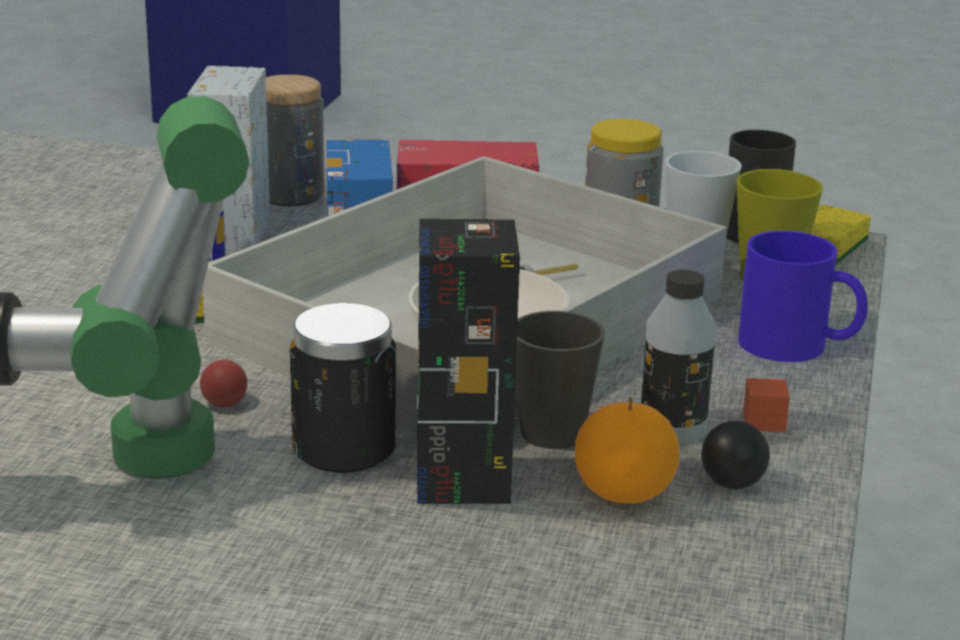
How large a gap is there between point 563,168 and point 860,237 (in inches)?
89.17

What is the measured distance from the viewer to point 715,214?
5.345 feet

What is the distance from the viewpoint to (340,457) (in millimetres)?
1262

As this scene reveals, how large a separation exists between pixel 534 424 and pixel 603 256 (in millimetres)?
395

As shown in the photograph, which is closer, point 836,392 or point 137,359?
point 137,359

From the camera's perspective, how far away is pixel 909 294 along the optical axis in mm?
3323

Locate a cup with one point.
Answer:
[556,375]

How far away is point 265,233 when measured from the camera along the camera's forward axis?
1.72 meters

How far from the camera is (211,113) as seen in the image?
3.859 ft

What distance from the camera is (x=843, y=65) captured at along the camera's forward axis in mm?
4846

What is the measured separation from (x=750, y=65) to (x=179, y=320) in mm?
3814

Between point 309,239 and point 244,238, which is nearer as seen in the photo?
point 309,239

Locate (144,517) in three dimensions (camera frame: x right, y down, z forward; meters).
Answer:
(-0.249, 0.146, 1.209)

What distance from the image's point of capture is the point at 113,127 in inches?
163.67

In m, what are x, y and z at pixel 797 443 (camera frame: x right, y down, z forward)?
(0.260, 0.101, 1.336)

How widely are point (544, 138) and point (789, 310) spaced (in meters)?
2.75

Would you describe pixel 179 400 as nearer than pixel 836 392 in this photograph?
Yes

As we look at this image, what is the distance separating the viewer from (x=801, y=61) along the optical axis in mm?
4874
